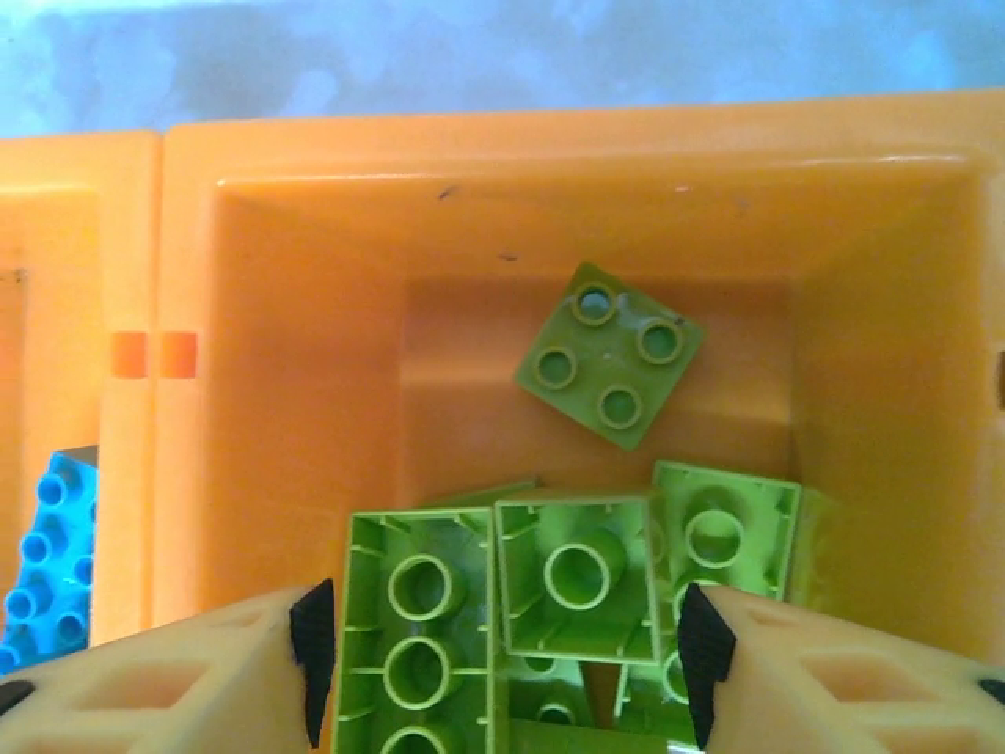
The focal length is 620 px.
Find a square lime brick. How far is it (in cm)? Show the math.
Pixel: (610, 355)
Opposite edges: (572, 418), (646, 295)
Apparent size = sqrt((646 - 572)**2 + (418 - 295)**2) = 144 px
Real size ~ 3.1 cm
Depth = focal length * real size / apparent size = 620 * 3.1 / 144 = 13.3 cm
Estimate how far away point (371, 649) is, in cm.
12.6
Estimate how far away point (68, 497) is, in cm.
15.9
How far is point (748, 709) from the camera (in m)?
0.071
